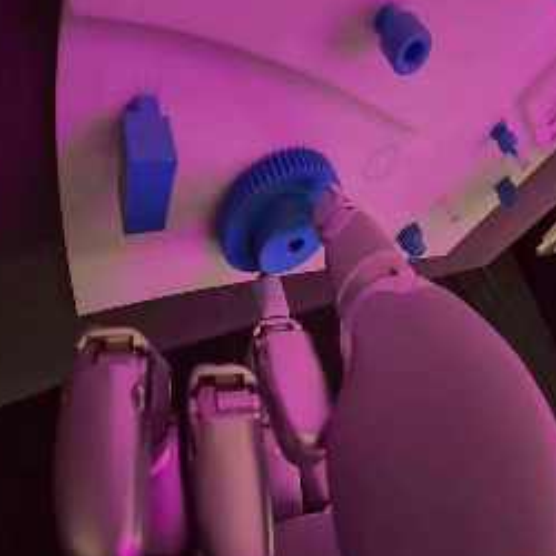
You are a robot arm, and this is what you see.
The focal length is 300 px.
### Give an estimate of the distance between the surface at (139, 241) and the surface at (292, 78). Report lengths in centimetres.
roughly 7.8 centimetres

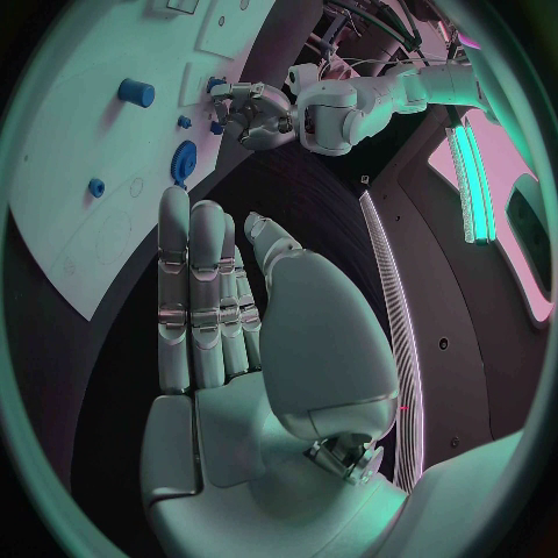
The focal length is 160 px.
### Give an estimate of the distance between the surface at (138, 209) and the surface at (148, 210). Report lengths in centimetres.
roughly 2.4 centimetres

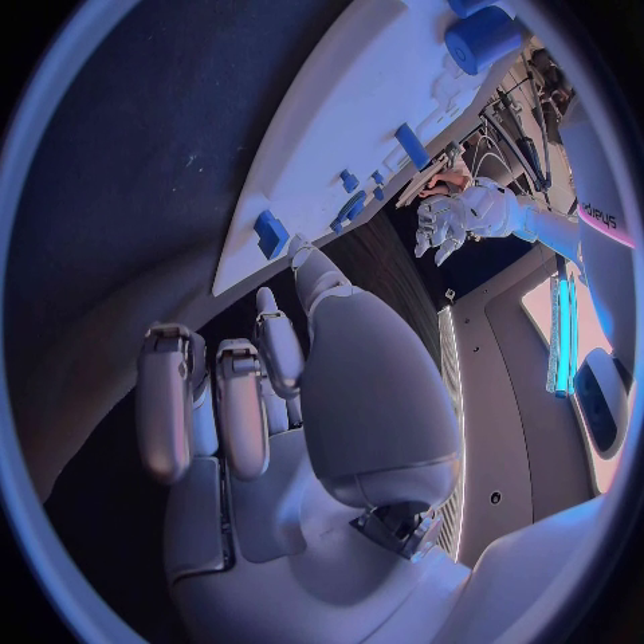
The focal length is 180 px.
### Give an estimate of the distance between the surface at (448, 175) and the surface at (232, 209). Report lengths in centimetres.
roughly 199.4 centimetres

